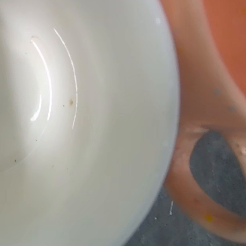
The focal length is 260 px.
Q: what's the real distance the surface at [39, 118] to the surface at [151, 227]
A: Approx. 115 millimetres
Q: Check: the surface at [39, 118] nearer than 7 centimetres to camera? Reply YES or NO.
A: NO
